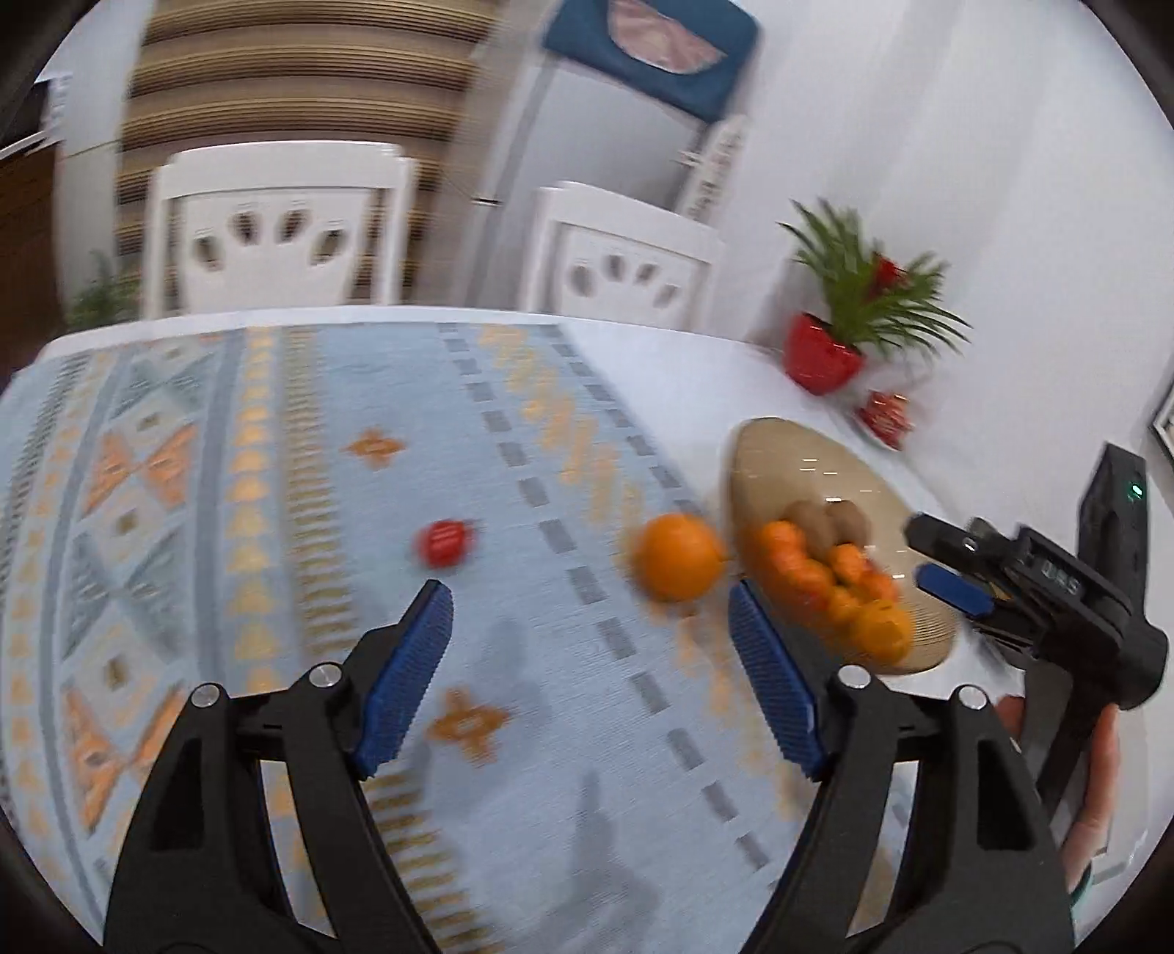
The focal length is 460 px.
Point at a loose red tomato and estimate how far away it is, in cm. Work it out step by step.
Location: (445, 544)
Endpoints: (443, 520), (449, 567)
Size in the image = √((449 − 443)² + (567 − 520)²) = 47 px
True size ≈ 2.7 cm
Distance from the camera = focal length × true size / size in the image = 460 × 2.7 / 47 = 26.4 cm
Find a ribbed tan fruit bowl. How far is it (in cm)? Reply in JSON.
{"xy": [778, 456], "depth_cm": 40.4}
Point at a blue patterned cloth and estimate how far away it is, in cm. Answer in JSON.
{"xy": [294, 456], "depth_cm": 26.5}
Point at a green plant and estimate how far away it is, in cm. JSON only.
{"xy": [865, 290], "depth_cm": 60.1}
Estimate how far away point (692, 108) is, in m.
0.862
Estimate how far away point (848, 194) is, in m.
0.621
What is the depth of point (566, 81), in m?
0.742
